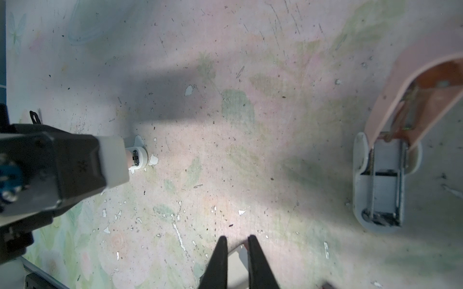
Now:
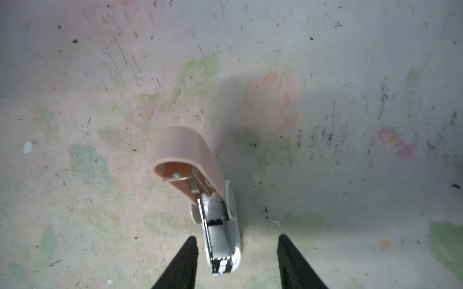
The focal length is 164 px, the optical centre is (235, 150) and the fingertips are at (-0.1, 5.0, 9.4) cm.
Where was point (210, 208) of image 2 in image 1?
[383, 156]
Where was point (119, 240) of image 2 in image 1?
[255, 178]
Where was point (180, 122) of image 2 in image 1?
[341, 70]
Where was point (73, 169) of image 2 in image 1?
[223, 111]
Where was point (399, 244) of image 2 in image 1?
out of view
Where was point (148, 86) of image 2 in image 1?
[309, 33]
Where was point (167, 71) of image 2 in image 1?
[334, 16]
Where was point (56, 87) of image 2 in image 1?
[218, 39]
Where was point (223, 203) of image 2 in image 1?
[406, 154]
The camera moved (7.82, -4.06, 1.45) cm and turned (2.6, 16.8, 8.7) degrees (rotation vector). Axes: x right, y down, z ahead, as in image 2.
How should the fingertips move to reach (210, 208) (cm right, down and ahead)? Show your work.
Match in image 1: (383, 156)
Lens distortion: small
Corrected for the turn = (383, 156) rotated by (-2.6, -16.8, -8.7) degrees = (312, 147)
Shift in x = 312 - 210 = 102 px
Pixels from centre = 312 - 235 = 77 px
Depth = (focal length · move right - pixels from centre · move ahead) / shift = (164 · 7.82 - 77 · 1.45) / 102 = (1282.48 - 111.65) / 102 = 1170.83 / 102 = 11.5 cm
Right of the camera ≈ -1.7 cm
Down from the camera ≈ 3.8 cm
From the fingertips = (right, down, depth) - fingertips = (-1.7, 3.8, 11.5) - (-0.1, 5.0, 9.4) = (-1.6, -1.2, 2.1) cm
Between the fingers? no
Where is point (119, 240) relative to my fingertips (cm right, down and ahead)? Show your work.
Match in image 1: (255, 178)
Lens distortion: small
Corrected for the turn = (255, 178) rotated by (-2.6, -16.8, -8.7) degrees = (211, 186)
Shift in x = 211 - 119 = 92 px
Pixels from centre = 211 - 235 = -24 px
Depth = (focal length · move right - pixels from centre · move ahead) / shift = (164 · 7.82 - (-24) · 1.45) / 92 = (1282.48 - (-34.8)) / 92 = 1317.28 / 92 = 14.3 cm
Right of the camera ≈ -10.2 cm
Down from the camera ≈ 7.4 cm
From the fingertips = (right, down, depth) - fingertips = (-10.2, 7.4, 14.3) - (-0.1, 5.0, 9.4) = (-10.1, 2.4, 4.9) cm
Between the fingers? no
